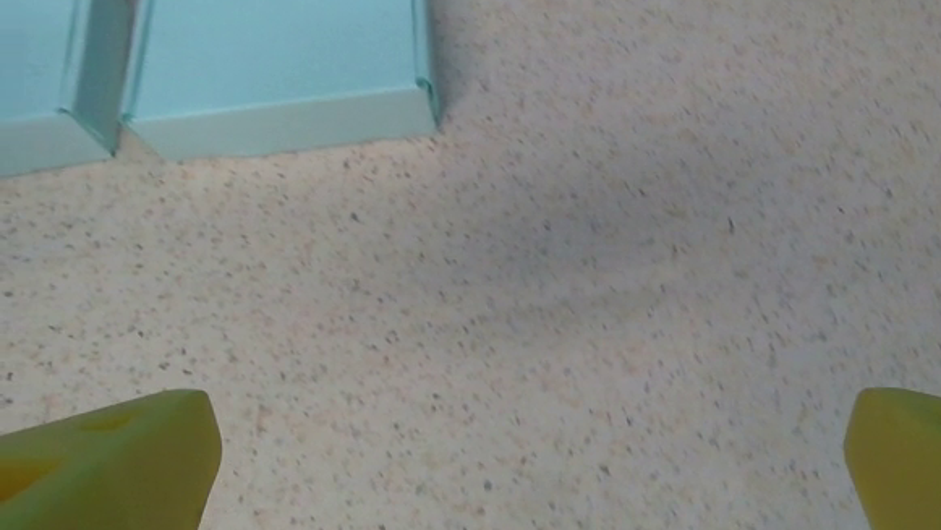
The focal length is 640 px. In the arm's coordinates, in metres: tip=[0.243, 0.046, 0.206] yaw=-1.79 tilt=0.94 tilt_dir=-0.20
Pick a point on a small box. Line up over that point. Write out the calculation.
Small box: at (300, 51)
Where the gripper would land: (537, 485)
Gap right in the picture ≈ -0.118 m
Gap up in the picture ≈ 0.198 m
Picture right, in the arm's axes = (cos(yaw), sin(yaw)) = (cos(-1.79), sin(-1.79)) = (-0.217, -0.976)
Picture up, in the arm's axes = (-sin(yaw), cos(yaw)) = (0.976, -0.217)
Move = gap right · picture right + gap up · picture up = -0.118 · (-0.217, -0.976) + 0.198 · (0.976, -0.217) = (0.219, 0.072) m
New position = tip + move = (0.243, 0.046) + (0.219, 0.072) = (0.462, 0.118) m
Length of the move = √(0.219² + 0.072²) = 0.231 m
Lined up to begin with (within 0.02 m)? 0.231 ≥ 0.02, so no
